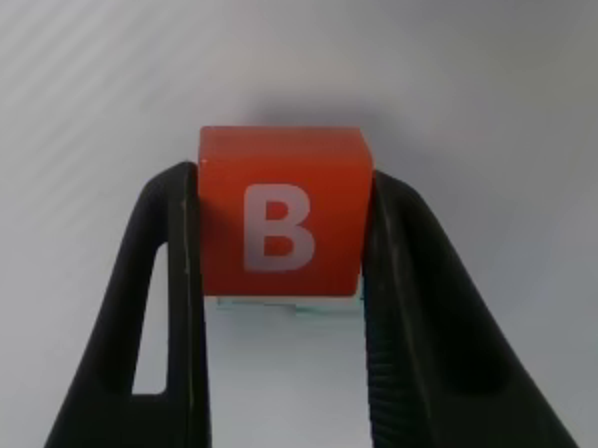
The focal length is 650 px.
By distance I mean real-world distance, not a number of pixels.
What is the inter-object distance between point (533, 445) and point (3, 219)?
0.136 m

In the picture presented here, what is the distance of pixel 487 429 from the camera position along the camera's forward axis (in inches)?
3.09

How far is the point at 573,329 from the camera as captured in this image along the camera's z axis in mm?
188

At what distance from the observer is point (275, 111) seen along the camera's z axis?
153 millimetres

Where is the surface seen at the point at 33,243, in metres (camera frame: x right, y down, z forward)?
(-0.071, 0.005, 0.165)

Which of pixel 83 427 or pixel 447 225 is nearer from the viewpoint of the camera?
pixel 83 427

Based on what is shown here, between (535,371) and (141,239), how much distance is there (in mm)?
133

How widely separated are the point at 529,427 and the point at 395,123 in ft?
0.297

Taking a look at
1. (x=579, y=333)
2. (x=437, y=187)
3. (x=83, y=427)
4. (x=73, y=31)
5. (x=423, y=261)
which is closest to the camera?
(x=83, y=427)

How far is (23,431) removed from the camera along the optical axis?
0.641ft

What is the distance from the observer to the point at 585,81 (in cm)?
15.5

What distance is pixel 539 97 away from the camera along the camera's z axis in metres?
0.156

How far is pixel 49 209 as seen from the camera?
0.161m

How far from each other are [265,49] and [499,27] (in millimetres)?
52

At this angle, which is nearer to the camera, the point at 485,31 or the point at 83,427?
the point at 83,427

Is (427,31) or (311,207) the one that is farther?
(427,31)

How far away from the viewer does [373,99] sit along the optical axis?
0.153 meters

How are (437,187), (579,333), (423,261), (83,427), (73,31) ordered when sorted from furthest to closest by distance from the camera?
(579,333), (437,187), (73,31), (423,261), (83,427)

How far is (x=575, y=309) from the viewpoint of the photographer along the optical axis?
18.5cm

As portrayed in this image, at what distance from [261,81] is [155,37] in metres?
0.026

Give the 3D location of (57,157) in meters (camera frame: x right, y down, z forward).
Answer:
(-0.060, -0.017, 0.154)

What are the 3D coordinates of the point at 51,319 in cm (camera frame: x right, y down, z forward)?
(-7.0, 2.7, 17.6)

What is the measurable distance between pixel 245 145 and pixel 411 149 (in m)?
0.053
